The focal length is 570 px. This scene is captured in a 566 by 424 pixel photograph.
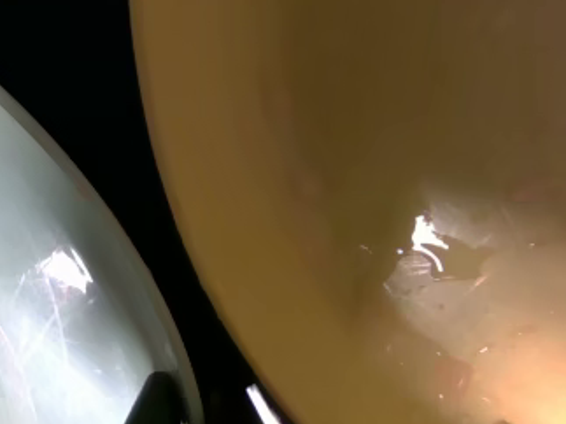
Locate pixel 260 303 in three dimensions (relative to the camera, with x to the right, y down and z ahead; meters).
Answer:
(-0.004, 0.014, 0.086)

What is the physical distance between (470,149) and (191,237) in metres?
0.04

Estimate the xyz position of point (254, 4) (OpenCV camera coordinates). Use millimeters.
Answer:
(-4, -27, 74)

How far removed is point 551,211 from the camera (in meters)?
0.09

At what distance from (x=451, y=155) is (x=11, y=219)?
65 millimetres

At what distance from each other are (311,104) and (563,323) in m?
0.05

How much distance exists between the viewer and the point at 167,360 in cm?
9.0

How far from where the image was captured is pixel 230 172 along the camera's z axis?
0.266 ft

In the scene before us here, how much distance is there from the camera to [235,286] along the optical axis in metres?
0.09

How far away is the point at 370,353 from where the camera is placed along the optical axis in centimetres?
9.0

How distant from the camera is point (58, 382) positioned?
0.09 m

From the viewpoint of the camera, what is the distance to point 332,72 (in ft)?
0.26

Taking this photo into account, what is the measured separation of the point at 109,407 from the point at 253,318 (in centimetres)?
3.3

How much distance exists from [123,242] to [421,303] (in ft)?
0.15

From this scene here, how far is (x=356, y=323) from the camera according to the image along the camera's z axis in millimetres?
90

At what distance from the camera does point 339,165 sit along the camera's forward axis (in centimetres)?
8.4

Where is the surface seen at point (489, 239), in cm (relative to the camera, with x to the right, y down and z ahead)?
(2.9, 0.4, 8.8)

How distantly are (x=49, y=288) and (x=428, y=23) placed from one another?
67 mm
